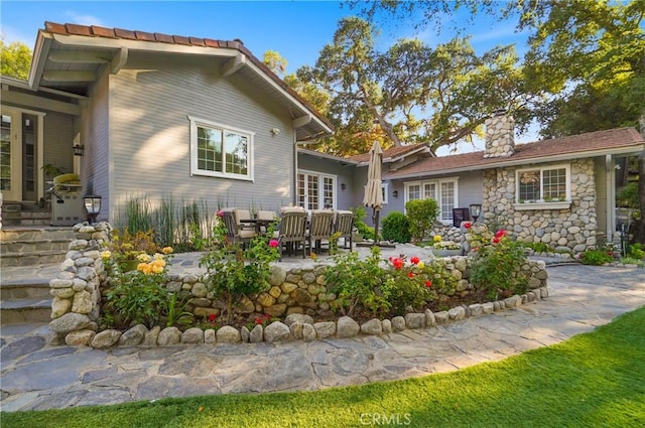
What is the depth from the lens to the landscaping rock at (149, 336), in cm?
277.7
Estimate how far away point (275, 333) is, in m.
2.941
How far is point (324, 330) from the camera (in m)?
3.043
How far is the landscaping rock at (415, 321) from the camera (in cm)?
328.2
